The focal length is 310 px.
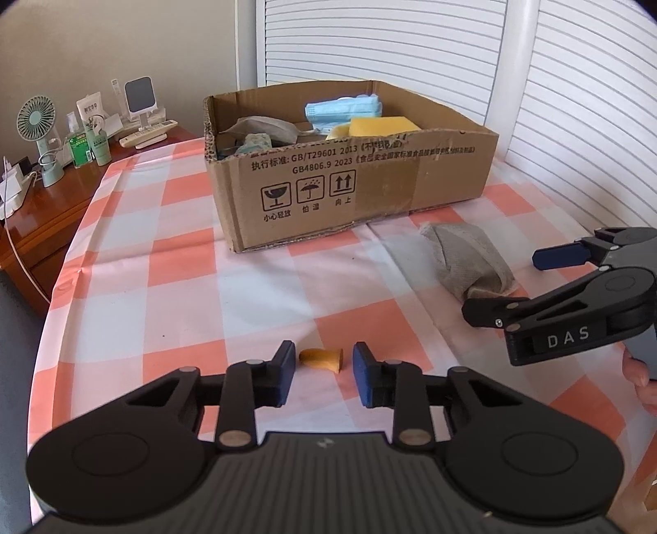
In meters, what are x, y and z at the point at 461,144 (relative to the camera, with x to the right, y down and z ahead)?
(0.114, -0.110, 0.224)

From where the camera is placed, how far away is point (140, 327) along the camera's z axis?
174 millimetres

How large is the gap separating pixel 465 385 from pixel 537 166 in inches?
18.25

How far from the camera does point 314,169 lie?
19.4cm

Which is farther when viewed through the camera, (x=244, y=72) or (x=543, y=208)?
(x=244, y=72)

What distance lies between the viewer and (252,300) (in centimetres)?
19.5

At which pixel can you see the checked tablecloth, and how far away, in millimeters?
(173,263), 215 millimeters

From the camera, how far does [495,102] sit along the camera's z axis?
0.373 metres

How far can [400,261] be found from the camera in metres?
0.223

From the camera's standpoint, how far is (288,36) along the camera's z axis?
65.4 centimetres

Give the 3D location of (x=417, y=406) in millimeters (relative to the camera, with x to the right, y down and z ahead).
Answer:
(24, 34, 73)

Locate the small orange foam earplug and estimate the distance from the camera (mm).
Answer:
(321,360), 162 mm

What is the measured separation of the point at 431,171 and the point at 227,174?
161 mm

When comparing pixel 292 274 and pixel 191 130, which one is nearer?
pixel 292 274

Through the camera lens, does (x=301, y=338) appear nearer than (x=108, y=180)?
Yes

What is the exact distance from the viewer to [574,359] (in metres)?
0.160

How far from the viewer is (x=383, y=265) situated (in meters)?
0.220

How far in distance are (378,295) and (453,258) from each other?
2.31 inches

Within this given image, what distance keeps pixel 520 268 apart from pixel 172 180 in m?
0.364
